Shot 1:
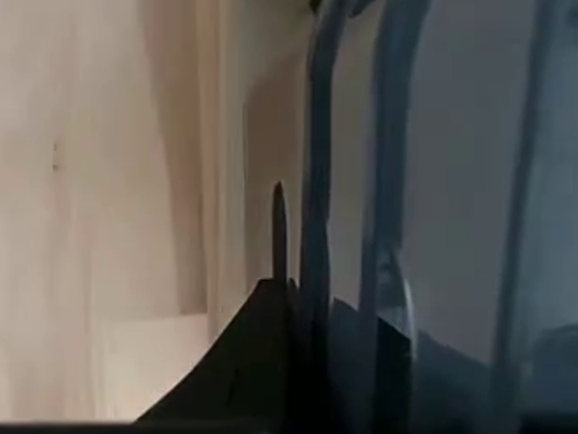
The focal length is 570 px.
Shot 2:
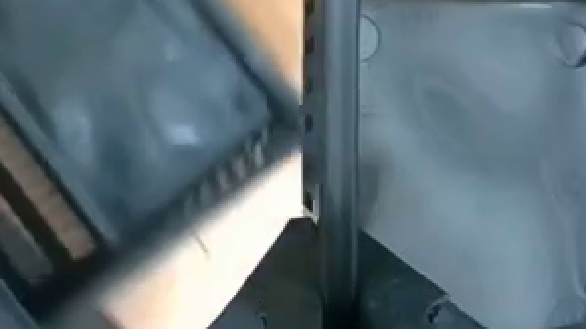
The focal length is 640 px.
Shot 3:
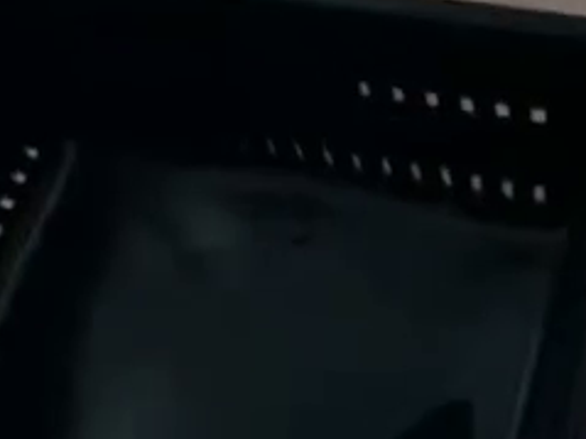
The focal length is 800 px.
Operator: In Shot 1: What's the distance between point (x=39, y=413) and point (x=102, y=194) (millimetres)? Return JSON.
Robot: {"estimate_mm": 107}
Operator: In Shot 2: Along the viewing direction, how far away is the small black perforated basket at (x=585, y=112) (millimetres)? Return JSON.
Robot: {"estimate_mm": 193}
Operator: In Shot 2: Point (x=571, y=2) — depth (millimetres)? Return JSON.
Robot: {"estimate_mm": 190}
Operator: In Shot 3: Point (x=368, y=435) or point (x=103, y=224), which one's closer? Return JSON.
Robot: {"estimate": "point (x=368, y=435)"}
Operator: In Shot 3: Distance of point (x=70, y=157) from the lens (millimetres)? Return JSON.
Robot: {"estimate_mm": 246}
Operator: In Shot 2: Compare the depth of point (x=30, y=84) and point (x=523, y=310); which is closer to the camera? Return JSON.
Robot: {"estimate": "point (x=523, y=310)"}
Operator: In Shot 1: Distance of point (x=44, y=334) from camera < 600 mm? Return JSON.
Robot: {"estimate": true}
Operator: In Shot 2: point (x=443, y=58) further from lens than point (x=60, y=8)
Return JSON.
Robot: {"estimate": false}
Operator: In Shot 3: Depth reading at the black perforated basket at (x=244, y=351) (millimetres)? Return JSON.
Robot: {"estimate_mm": 209}
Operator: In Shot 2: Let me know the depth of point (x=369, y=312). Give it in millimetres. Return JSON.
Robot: {"estimate_mm": 75}
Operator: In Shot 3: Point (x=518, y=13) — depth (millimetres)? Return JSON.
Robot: {"estimate_mm": 151}
